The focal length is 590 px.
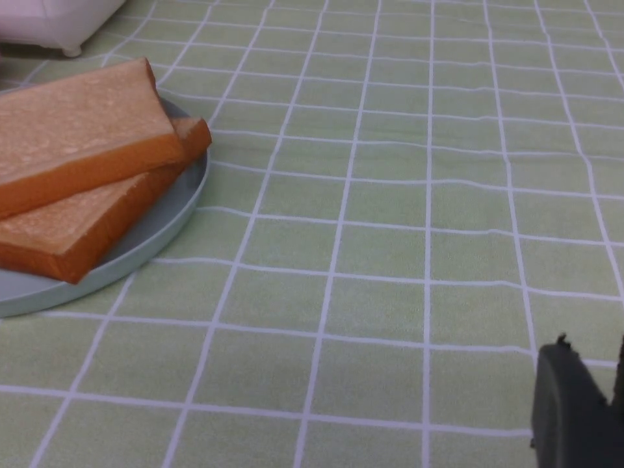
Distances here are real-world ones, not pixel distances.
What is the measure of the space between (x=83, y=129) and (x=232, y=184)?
81 mm

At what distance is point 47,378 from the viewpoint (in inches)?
9.93

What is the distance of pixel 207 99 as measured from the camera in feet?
1.36

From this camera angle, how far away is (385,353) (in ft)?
0.83

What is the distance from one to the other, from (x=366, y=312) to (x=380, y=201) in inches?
3.19

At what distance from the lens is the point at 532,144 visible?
1.187ft

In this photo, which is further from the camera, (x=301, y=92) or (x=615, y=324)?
(x=301, y=92)

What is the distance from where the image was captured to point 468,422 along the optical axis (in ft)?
0.74

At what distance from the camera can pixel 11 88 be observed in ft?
1.41

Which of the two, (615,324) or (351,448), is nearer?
(351,448)

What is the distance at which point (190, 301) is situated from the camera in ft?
0.92

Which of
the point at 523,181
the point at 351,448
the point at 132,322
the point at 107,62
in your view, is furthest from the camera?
the point at 107,62

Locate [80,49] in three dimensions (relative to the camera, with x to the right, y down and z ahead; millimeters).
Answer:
(-170, -136, 458)

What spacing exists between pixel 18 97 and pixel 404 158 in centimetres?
22.3

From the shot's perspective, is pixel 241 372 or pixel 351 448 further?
pixel 241 372

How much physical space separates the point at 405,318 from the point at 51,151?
18.4 centimetres

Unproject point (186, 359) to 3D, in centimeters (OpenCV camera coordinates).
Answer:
(-5.3, 5.3, 25.6)

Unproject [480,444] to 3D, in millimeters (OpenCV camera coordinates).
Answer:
(64, 80, 219)

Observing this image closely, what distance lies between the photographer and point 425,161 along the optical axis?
0.35 metres

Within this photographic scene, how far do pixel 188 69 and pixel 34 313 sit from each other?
0.761 ft

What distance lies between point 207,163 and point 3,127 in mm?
103

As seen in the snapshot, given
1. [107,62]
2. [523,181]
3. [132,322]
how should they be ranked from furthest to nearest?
[107,62] → [523,181] → [132,322]

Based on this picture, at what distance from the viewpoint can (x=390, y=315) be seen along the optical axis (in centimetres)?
26.7
